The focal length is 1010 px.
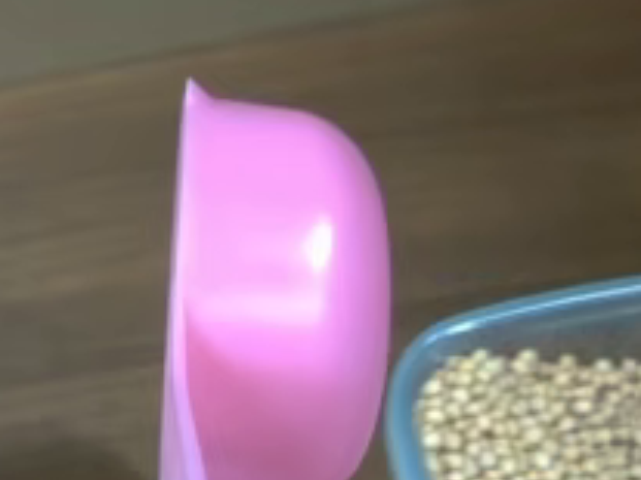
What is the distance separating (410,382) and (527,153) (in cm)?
21.6

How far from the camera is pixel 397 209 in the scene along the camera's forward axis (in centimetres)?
52.6

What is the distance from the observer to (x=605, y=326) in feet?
1.303

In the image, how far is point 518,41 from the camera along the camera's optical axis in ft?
2.000

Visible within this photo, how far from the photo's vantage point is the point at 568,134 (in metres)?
0.554

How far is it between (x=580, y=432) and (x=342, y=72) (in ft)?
0.962

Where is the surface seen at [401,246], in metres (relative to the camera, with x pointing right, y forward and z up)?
(0.039, 0.509, -0.003)

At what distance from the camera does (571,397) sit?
391 millimetres

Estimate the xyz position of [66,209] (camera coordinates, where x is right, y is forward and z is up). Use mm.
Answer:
(-140, 543, 17)

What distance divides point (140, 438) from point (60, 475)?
0.039 m

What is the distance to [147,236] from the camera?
0.525 m

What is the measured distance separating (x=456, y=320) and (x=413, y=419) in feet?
0.141

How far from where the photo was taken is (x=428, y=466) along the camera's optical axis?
0.353 metres

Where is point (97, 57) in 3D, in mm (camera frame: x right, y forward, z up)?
(-140, 618, 114)

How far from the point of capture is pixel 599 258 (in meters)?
0.495

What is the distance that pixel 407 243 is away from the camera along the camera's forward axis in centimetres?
51.1

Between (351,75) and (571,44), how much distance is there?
130mm
